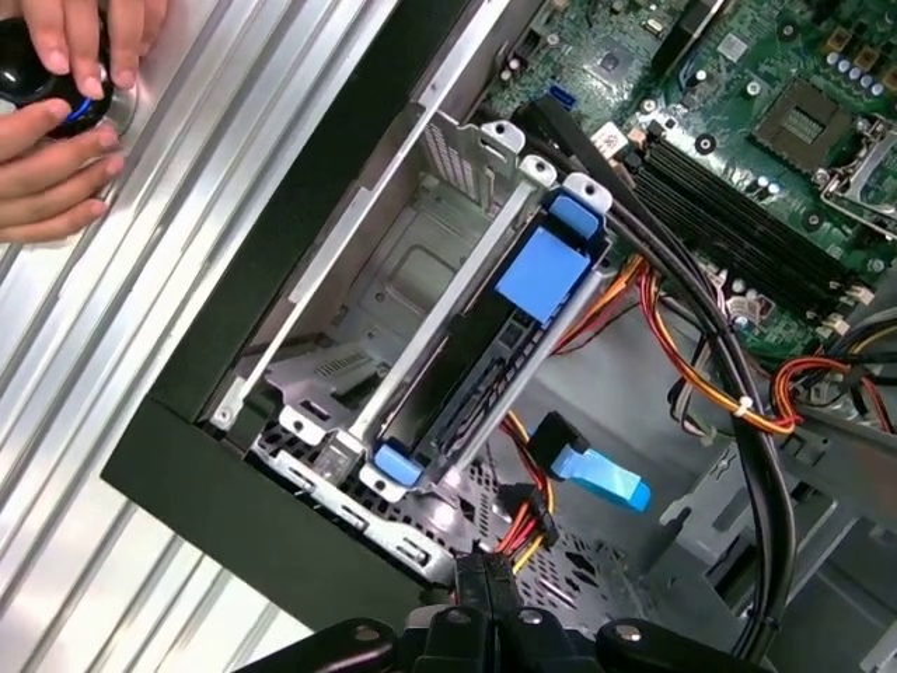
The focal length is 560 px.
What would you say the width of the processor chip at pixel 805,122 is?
Something like 4.0cm.
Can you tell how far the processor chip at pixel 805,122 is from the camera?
Roughly 30.6cm.
